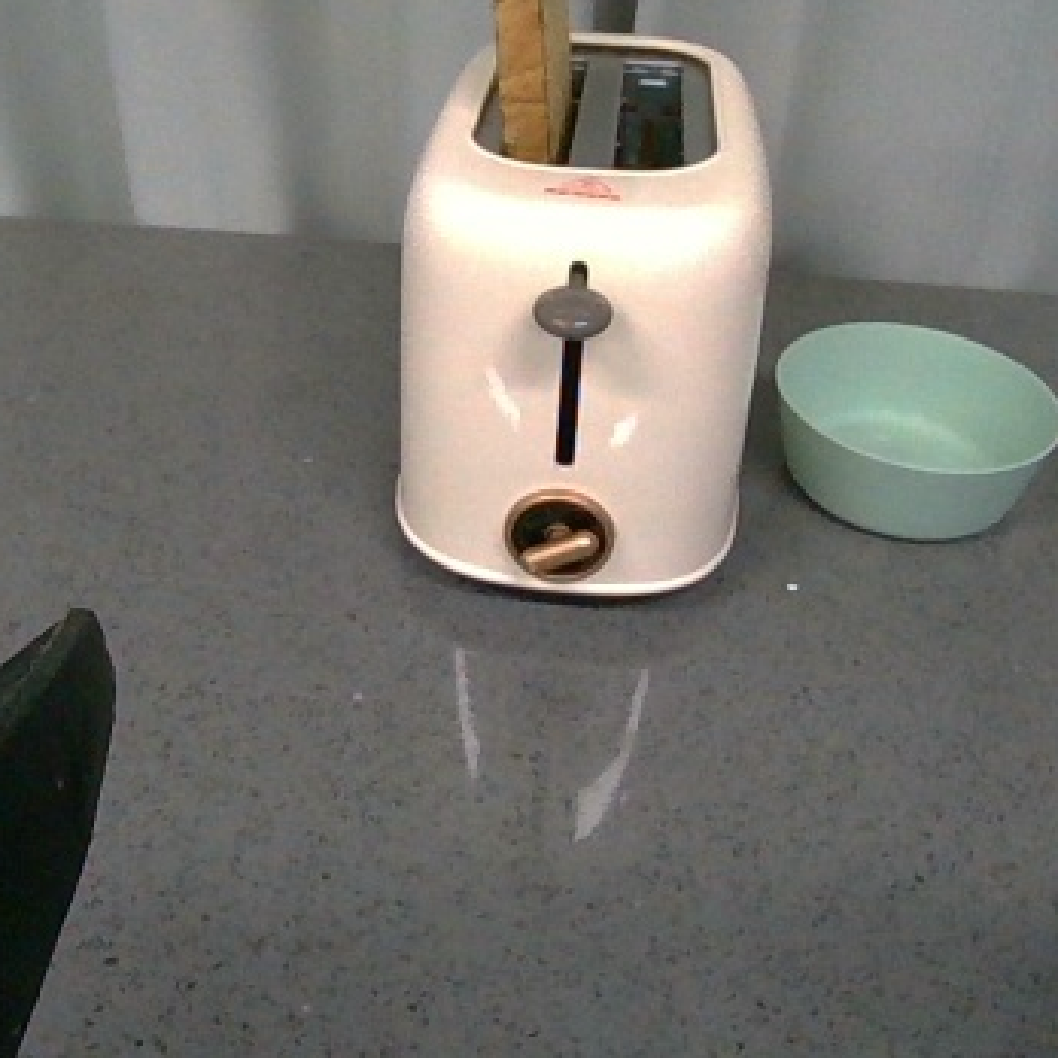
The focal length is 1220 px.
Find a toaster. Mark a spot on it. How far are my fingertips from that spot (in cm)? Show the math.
Where the fingertips would meet: at (582, 662), depth ~ 10.2 cm
Toaster: at (582, 296), depth ~ 36.9 cm
Ahead = object depth - fingertip depth = 36.9 - 10.2 = 26.7 cm
Right of the fingertips ~ 2.3 cm
Down from the fingertips ~ -5.5 cm
Straight-line distance = sqrt(ahead**2 + right**2 + down**2) = sqrt(26.7**2 + 2.3**2 + (-5.5)**2) = 27.4 cm
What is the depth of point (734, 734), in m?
0.410
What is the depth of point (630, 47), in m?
0.546
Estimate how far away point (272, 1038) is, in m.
0.315
